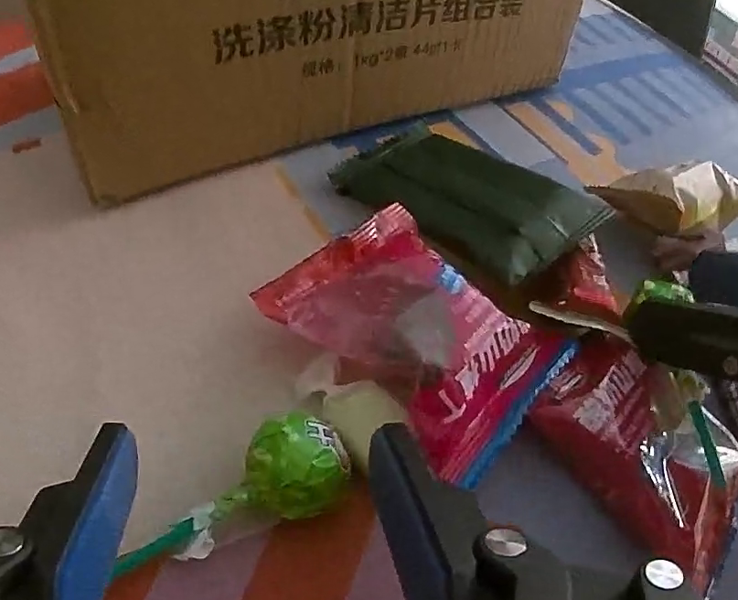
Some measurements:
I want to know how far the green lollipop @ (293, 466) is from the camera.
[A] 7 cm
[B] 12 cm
B
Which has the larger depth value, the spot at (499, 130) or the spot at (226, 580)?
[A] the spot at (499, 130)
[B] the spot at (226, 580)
A
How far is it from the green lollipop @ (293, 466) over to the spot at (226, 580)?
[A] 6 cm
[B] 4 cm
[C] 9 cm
B
